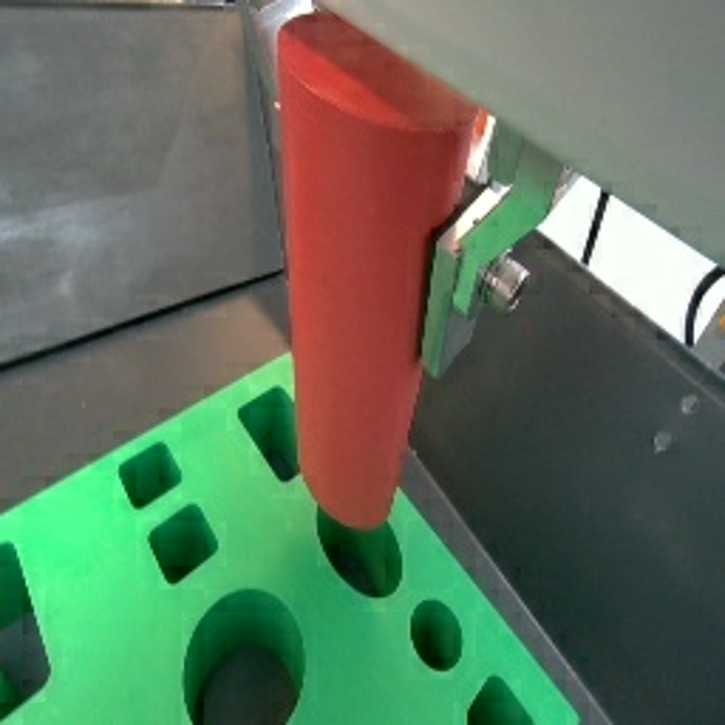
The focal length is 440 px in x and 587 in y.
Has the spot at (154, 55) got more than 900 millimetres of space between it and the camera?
No
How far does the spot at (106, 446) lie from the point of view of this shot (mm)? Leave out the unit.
303
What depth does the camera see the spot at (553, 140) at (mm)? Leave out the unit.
66
